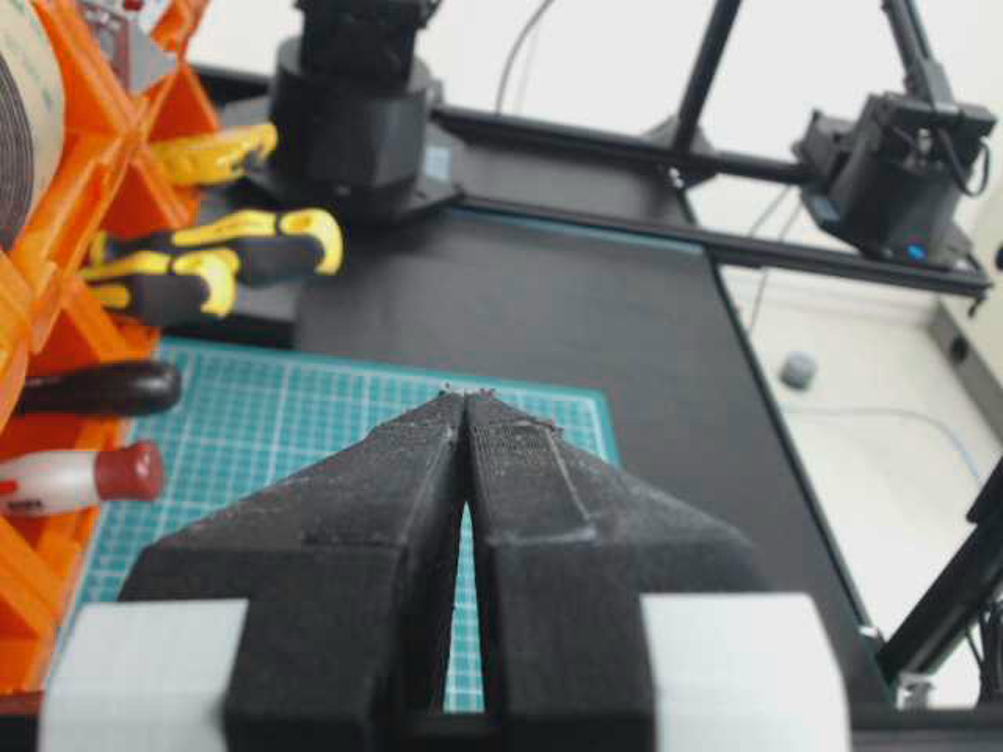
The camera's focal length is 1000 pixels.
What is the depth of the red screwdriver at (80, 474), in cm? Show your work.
Physical size: about 1.7 cm
Opposite edges: (78, 451), (84, 509)
Size in pixels = sqrt((84 - 78)^2 + (509 - 451)^2) = 58 px
Depth = focal length * physical size / size in pixels = 1000 * 1.7 / 58 = 29.3 cm
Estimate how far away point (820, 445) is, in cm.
176.7
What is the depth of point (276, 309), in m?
0.627
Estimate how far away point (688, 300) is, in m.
0.748
